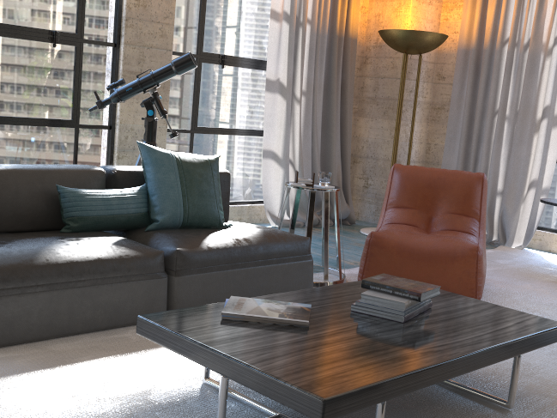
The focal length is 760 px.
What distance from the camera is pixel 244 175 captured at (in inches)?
273

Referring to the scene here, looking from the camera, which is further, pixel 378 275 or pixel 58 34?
pixel 58 34

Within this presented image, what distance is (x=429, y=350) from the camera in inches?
103

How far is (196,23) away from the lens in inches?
247

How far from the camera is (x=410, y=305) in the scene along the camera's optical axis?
2971 mm

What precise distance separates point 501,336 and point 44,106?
150 inches

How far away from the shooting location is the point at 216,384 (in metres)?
2.89

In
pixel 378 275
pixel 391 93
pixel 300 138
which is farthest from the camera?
pixel 391 93

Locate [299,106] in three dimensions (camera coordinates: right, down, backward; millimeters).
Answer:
(184, -914, -6820)

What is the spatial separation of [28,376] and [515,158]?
5.08 m

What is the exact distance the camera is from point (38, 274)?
10.6 feet

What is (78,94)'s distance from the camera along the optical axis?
5615 mm

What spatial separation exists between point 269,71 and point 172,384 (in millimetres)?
4228

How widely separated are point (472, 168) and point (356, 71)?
1534mm

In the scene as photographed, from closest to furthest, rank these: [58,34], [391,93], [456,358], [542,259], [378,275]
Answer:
[456,358] → [378,275] → [58,34] → [542,259] → [391,93]

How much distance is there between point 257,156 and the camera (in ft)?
23.0

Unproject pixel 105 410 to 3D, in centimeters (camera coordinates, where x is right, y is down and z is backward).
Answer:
(-60, 70, -263)

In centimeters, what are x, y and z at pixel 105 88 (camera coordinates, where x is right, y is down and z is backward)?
(-132, -91, -577)

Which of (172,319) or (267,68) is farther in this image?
(267,68)

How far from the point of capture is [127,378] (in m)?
2.93

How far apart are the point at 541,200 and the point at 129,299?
3775 millimetres

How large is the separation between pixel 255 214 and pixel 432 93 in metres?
2.28

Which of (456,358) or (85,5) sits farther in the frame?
(85,5)
